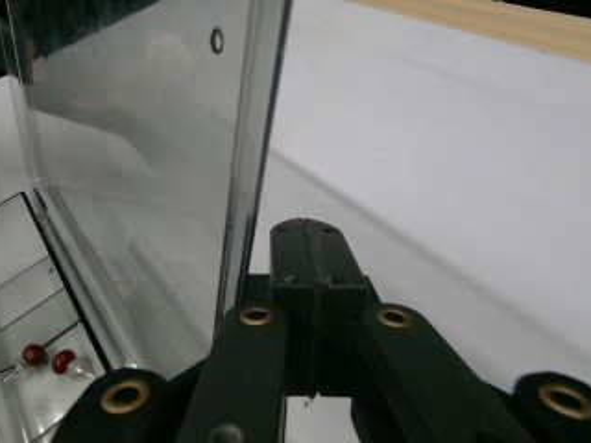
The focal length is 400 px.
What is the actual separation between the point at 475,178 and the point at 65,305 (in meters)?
0.219

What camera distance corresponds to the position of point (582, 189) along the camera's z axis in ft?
0.685

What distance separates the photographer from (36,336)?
18.2cm

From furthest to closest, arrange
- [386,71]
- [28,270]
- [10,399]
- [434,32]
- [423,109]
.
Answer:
[434,32]
[386,71]
[423,109]
[28,270]
[10,399]

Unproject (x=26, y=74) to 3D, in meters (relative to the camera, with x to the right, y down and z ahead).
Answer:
(-0.134, -0.073, 0.188)

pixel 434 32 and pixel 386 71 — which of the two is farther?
pixel 434 32

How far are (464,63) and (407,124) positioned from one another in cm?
7.7

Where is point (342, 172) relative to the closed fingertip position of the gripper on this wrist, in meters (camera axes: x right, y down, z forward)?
(0.028, -0.035, 0.127)

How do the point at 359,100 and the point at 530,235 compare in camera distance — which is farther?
the point at 359,100

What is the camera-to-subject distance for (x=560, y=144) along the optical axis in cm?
23.0

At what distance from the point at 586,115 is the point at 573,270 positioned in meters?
0.112

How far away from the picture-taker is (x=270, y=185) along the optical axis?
241mm

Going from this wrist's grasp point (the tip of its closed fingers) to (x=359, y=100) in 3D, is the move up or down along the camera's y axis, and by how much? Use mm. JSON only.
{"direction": "up", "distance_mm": 91}

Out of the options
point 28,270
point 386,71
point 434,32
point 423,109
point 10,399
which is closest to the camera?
point 10,399

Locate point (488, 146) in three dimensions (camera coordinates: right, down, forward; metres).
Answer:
(0.109, -0.042, 0.237)

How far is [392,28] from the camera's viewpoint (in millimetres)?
342

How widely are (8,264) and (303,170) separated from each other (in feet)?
0.588

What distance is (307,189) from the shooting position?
0.234m

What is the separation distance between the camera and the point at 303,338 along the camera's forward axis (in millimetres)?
73

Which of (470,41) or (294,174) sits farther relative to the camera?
(470,41)

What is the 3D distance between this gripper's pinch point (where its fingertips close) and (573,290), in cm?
13.3

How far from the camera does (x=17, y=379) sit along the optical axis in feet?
0.588

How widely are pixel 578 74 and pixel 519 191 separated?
114 millimetres

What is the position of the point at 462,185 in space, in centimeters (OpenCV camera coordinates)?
(8.8, -1.9, 22.1)

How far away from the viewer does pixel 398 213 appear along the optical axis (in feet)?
0.703

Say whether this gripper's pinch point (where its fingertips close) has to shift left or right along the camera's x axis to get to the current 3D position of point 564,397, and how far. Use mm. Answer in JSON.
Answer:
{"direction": "right", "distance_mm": 36}

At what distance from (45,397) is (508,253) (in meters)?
0.220
